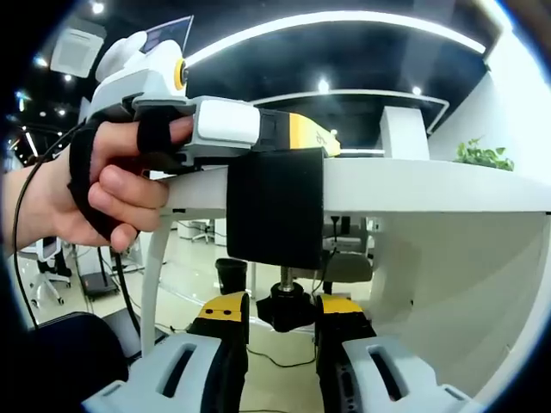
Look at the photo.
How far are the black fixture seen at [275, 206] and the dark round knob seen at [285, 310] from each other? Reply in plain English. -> That's roughly 2.4 inches.
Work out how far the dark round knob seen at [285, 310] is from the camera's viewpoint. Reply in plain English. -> Approximately 3.6 inches.
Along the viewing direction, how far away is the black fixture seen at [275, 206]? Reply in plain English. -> Somewhere near 3.2 inches.
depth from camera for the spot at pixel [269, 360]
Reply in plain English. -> Close to 26.1 inches.
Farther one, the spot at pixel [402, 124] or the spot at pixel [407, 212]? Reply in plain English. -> the spot at pixel [402, 124]
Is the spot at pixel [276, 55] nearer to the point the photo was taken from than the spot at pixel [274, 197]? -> No.
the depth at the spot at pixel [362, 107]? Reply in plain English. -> Depth: 120.3 inches.
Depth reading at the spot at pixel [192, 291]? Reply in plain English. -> Around 54.1 inches.
